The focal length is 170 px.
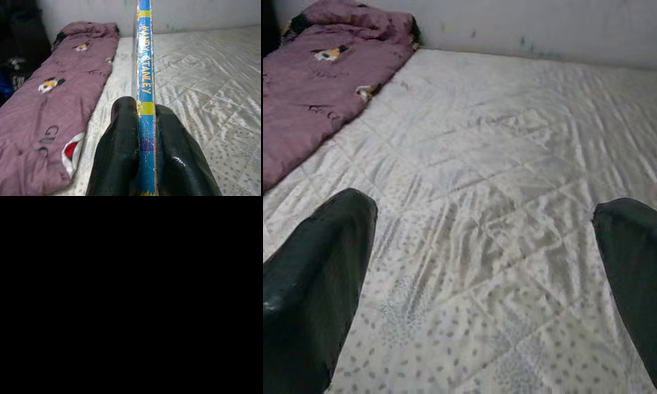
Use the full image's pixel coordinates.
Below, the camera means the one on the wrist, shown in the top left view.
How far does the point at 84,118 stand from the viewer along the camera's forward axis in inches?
22.47

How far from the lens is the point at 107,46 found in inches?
43.67

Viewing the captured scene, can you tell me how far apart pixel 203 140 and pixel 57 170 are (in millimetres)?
407

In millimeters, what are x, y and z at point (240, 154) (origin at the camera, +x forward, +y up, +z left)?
(434, -149, -291)

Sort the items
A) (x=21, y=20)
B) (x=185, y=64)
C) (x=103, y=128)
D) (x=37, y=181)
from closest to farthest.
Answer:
1. (x=37, y=181)
2. (x=103, y=128)
3. (x=185, y=64)
4. (x=21, y=20)

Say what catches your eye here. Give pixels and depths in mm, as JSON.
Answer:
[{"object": "thin blue-and-yellow hardcover book", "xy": [145, 73], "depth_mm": 89}]

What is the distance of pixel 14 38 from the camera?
3.288ft

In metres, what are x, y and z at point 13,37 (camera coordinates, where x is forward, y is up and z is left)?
(0.998, 0.368, 0.707)

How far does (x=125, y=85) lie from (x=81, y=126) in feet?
0.990

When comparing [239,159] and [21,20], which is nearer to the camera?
[239,159]

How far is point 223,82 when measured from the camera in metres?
0.703

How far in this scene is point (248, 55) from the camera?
894 millimetres

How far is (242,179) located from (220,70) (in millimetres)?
550

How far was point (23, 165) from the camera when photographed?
0.405 m

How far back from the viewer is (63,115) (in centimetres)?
58.5

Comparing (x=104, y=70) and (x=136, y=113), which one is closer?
(x=136, y=113)

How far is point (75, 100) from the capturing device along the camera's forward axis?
646 mm

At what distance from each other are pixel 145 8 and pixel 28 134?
548 mm
